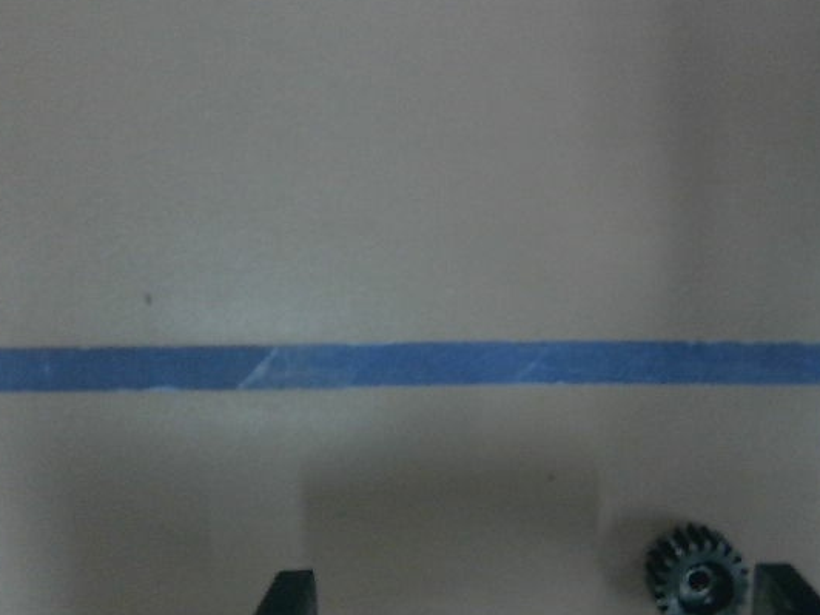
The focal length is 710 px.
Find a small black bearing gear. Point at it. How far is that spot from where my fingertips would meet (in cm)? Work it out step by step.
Where the fingertips would meet: at (529, 580), depth ~ 16.0 cm
Small black bearing gear: at (697, 575), depth ~ 16.7 cm
Forward = object depth - fingertip depth = 16.7 - 16.0 = 0.7 cm
Right of the fingertips ~ 4.0 cm
Down from the fingertips ~ 0.1 cm
Distance = sqrt(forward**2 + right**2 + down**2) = sqrt(0.7**2 + 4.0**2 + 0.1**2) = 4.1 cm
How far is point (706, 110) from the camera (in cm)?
15.9
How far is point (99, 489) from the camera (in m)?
0.164
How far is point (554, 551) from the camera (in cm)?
16.8
